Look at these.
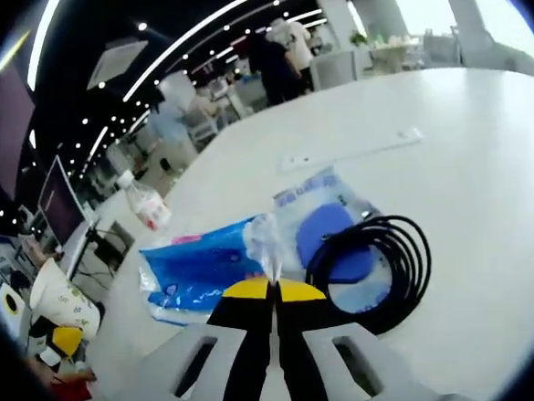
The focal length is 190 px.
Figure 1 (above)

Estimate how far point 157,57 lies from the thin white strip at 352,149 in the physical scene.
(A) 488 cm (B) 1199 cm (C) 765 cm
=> A
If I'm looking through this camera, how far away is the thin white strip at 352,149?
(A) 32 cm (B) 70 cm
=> A
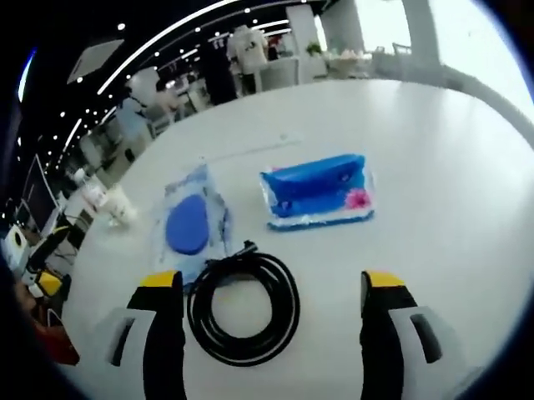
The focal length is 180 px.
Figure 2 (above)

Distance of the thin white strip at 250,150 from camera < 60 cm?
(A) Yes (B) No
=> A
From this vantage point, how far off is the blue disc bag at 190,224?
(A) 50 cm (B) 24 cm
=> B
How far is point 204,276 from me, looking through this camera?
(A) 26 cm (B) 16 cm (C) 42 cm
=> B
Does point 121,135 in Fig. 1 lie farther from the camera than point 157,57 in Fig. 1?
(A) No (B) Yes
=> B
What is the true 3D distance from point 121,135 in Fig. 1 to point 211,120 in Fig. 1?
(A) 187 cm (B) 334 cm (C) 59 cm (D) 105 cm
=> B
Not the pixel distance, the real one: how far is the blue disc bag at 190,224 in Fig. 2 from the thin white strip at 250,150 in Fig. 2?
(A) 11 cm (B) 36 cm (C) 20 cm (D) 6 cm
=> C
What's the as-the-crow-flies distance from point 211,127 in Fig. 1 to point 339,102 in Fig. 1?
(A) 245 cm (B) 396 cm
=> A
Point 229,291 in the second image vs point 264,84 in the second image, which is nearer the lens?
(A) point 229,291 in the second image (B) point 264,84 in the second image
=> A
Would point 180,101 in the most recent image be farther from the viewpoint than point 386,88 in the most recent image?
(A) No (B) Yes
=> B
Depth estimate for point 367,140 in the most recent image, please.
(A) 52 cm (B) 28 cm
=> B
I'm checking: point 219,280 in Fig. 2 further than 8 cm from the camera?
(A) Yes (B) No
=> A
